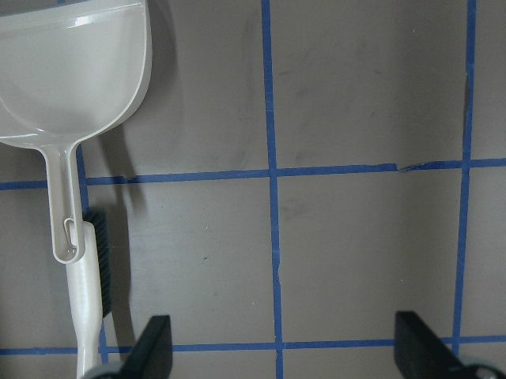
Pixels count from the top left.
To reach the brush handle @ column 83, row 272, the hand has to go left.
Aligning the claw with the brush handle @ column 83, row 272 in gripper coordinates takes 0.21 m left and 0.06 m down.
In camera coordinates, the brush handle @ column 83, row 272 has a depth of 0.42 m.
